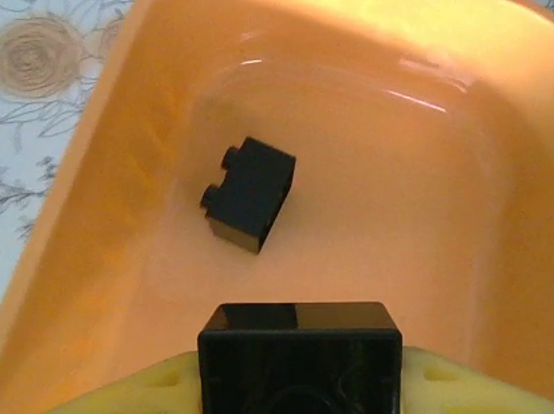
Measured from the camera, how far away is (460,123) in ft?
0.72

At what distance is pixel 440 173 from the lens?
0.22 m

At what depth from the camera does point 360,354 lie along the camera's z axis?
0.07 meters

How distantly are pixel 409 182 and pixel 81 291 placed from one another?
0.13 metres

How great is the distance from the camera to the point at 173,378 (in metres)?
0.08

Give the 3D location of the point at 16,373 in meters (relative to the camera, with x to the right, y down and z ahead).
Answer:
(-0.068, 0.043, 0.139)

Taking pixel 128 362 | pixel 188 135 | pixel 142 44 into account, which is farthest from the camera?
pixel 188 135

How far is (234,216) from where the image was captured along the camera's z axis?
174 mm

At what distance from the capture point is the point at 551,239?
18.0 cm

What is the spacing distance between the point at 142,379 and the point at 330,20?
0.511ft

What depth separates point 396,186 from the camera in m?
0.21

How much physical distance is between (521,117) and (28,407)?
19.5 centimetres

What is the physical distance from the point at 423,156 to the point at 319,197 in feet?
0.16

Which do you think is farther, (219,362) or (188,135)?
(188,135)

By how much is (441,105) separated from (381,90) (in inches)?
1.04

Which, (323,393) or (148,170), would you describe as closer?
(323,393)

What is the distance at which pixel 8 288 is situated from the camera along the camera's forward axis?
13.3cm

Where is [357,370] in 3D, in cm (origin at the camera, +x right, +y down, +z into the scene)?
(1.2, 2.3, 7.5)

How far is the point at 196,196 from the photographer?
206 mm

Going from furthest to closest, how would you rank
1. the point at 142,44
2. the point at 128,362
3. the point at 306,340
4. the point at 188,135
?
the point at 188,135 → the point at 128,362 → the point at 142,44 → the point at 306,340

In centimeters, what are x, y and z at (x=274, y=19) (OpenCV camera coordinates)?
(-0.1, -7.2, 19.7)

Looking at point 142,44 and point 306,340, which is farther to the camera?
point 142,44

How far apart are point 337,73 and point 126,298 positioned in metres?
0.12
